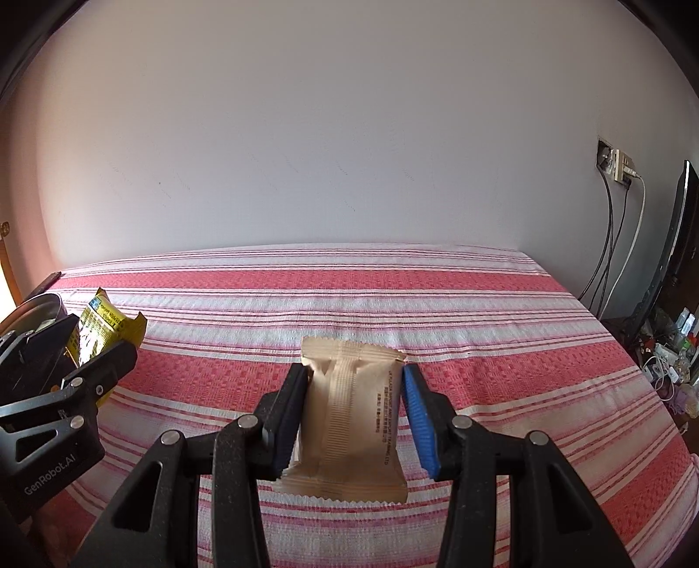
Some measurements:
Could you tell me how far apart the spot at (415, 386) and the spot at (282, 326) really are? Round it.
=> 0.18 m or so.
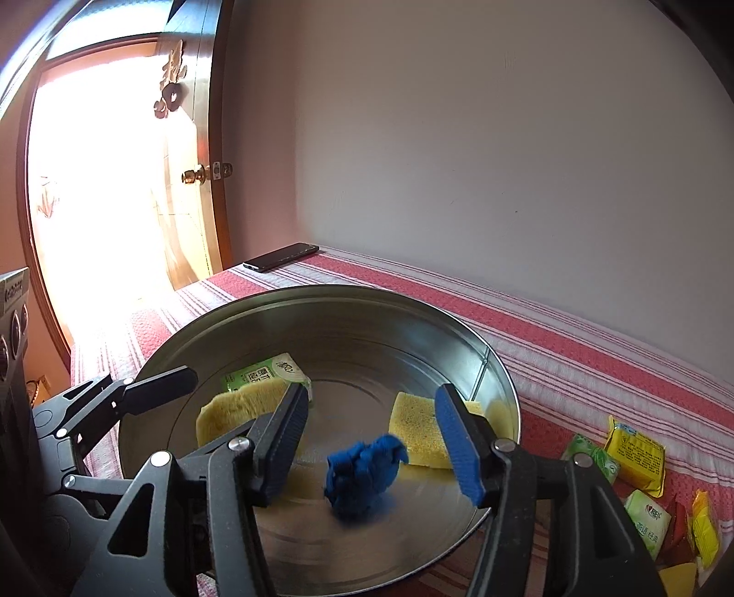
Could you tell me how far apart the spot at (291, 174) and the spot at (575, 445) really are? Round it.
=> 0.74 m or so.
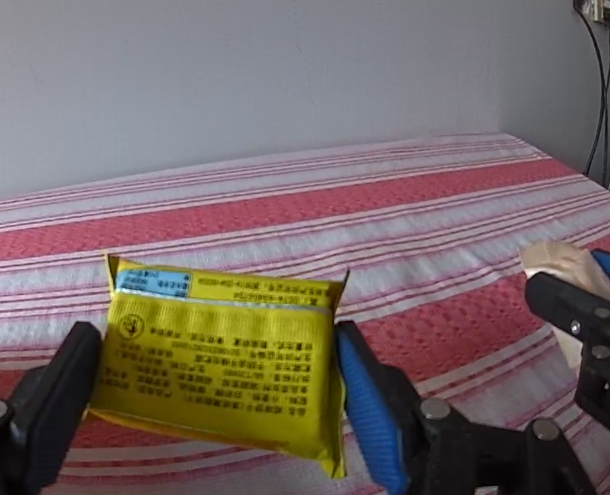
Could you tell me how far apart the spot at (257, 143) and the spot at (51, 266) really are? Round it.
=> 0.26 m or so.
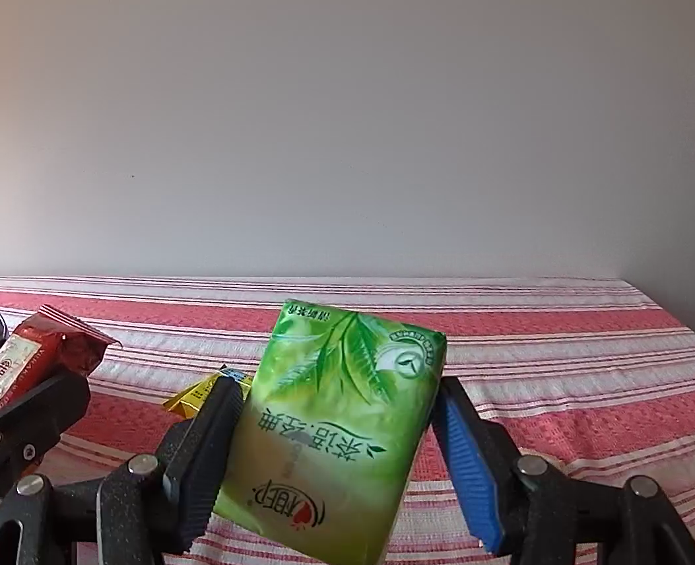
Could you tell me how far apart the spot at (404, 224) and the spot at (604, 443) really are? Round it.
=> 0.34 m or so.
